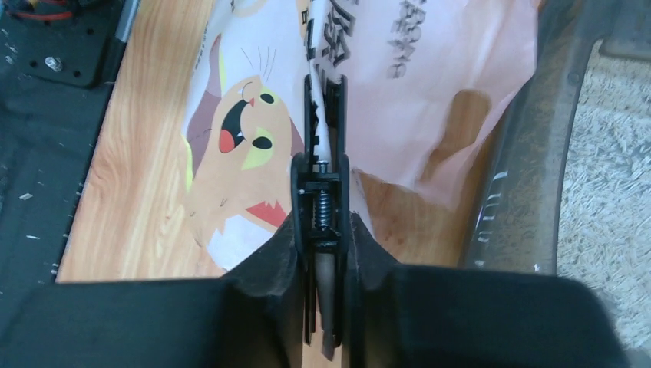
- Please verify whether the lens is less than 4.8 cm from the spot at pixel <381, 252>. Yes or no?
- No.
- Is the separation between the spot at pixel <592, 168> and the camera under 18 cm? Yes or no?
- No.
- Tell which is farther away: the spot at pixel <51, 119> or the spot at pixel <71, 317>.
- The spot at pixel <51, 119> is the more distant one.
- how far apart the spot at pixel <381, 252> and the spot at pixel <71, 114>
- Around 32.1 cm, point to point.
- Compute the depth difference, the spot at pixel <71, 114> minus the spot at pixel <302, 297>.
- 18.7 cm behind.
